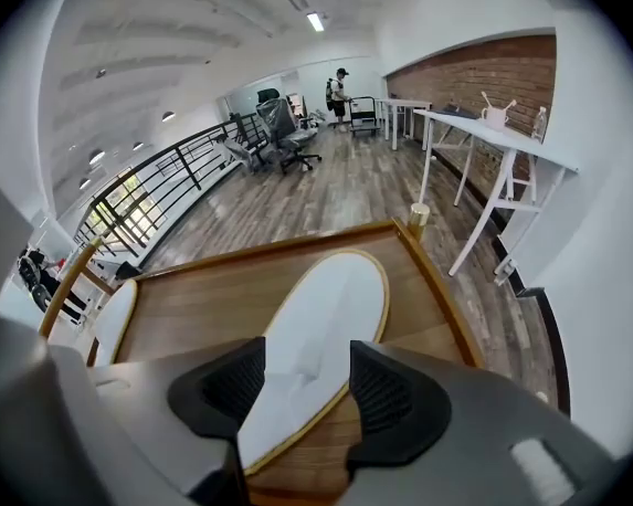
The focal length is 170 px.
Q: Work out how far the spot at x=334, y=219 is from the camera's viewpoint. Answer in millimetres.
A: About 1375 millimetres
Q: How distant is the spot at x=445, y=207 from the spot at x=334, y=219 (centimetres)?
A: About 99.3 centimetres
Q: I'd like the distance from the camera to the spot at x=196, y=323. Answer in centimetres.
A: About 18.4 centimetres
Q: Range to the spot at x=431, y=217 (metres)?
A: About 1.186 metres
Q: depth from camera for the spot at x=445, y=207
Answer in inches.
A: About 48.8 inches
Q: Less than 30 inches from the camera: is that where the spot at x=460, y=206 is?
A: No
